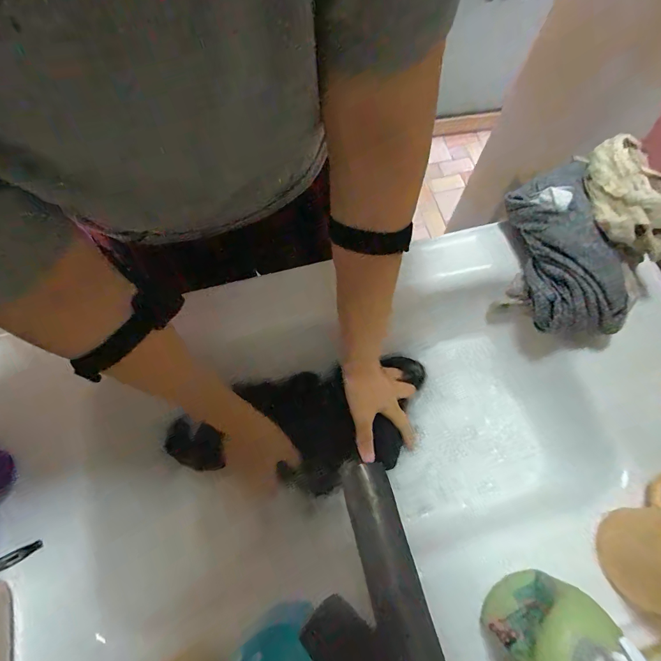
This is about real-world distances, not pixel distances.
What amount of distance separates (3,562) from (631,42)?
2.769 feet

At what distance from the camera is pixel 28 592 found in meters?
0.359

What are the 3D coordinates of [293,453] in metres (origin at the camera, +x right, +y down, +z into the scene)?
(-0.045, 0.151, 0.446)

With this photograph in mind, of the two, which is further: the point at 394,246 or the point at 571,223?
the point at 571,223

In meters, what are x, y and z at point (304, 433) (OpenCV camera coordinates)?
(-0.031, 0.125, 0.444)

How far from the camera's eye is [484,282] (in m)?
0.527

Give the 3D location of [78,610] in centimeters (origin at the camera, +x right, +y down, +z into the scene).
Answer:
(-24.6, 27.3, 35.5)

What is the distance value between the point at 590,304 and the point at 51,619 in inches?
24.83

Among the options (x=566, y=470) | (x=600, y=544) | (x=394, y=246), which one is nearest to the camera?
(x=394, y=246)

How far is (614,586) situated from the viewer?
356mm

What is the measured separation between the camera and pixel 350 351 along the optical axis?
42.9cm

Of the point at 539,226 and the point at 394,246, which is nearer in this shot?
the point at 394,246

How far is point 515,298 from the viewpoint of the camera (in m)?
0.472

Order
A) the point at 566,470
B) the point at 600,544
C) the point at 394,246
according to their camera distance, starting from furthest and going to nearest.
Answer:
the point at 566,470 → the point at 600,544 → the point at 394,246

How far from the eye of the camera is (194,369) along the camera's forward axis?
455 mm

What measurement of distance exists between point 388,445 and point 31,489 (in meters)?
0.394

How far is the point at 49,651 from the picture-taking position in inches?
13.29

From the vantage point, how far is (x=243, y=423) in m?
0.451

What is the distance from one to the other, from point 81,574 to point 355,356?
0.359 m

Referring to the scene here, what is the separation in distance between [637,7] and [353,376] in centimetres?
50.0

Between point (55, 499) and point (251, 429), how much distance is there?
0.707ft

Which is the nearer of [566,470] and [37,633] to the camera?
[37,633]

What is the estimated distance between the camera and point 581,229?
0.396m
